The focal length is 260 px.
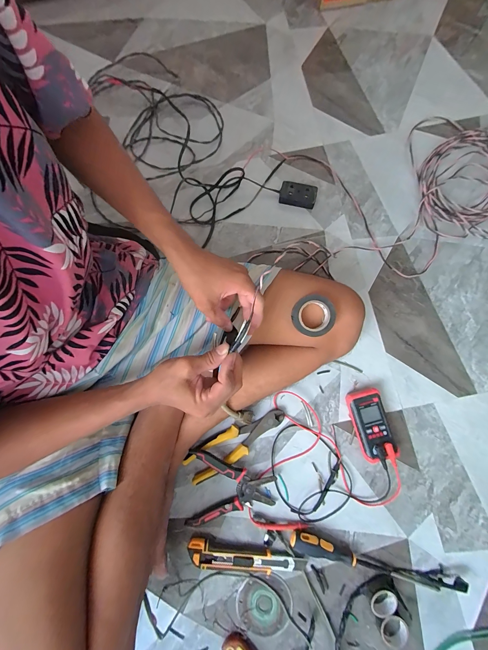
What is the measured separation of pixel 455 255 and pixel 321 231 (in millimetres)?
286

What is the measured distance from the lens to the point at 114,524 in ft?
1.123

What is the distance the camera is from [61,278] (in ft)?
0.869

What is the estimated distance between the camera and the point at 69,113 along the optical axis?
25.7cm

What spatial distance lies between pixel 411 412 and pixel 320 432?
0.179 metres

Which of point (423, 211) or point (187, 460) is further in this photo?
point (423, 211)

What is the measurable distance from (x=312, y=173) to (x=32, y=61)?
20.98 inches

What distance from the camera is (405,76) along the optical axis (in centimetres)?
65.0

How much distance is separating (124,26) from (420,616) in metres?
1.442

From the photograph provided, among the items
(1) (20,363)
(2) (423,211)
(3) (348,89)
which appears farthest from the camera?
(3) (348,89)

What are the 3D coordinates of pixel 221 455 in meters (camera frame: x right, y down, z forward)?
(-0.042, 0.244, 0.491)

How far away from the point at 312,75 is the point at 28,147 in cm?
74.8

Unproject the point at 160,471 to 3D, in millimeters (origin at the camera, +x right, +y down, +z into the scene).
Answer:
(-128, 224, 403)

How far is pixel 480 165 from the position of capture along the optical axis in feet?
1.932

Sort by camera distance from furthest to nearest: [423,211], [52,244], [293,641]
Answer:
[423,211] → [293,641] → [52,244]

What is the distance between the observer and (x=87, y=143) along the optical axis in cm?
29.1

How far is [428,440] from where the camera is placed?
0.489 meters

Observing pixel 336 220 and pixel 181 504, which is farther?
pixel 336 220

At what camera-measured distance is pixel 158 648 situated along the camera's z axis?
1.413 ft

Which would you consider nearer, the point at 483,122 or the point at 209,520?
the point at 209,520

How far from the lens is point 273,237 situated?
22.65 inches

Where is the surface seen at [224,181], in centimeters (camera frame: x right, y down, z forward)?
(-4.3, -31.7, 58.0)

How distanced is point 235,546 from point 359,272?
22.35 inches
